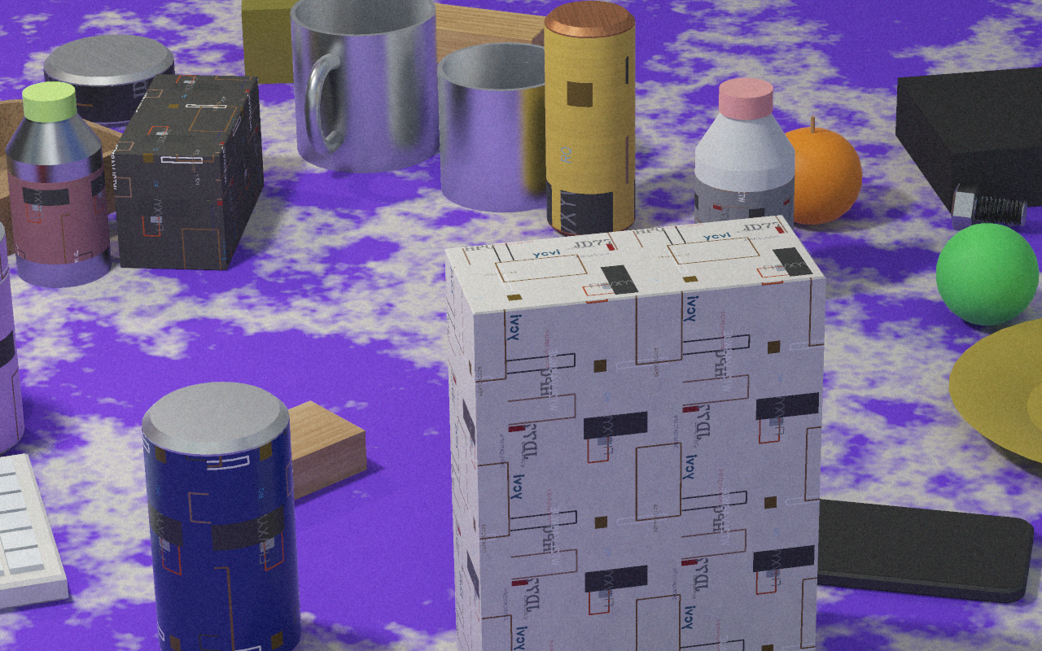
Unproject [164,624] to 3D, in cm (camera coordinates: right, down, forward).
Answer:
(-16.2, 13.6, 141.1)

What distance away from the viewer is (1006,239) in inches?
66.80

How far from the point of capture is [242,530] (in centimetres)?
137.5

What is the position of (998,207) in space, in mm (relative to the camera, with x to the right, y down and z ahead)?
(282, -70, 1827)

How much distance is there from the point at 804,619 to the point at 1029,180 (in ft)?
1.811

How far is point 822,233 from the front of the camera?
72.38 inches

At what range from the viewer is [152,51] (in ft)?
6.656

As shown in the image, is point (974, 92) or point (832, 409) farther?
point (974, 92)

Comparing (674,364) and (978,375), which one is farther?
(978,375)

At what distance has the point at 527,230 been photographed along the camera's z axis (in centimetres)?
184.9

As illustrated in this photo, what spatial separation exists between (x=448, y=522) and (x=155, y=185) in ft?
1.159

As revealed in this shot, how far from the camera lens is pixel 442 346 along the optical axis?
1711 mm

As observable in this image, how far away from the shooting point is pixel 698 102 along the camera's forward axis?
2027mm

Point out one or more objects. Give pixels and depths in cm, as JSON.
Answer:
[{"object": "box", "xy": [188, 172], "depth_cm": 177.8}, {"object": "bolt", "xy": [984, 208], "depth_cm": 183.0}]

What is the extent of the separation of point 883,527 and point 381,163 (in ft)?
1.759

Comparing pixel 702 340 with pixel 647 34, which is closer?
pixel 702 340

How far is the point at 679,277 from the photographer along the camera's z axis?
51.68 inches

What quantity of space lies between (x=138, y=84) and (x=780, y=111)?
416 millimetres
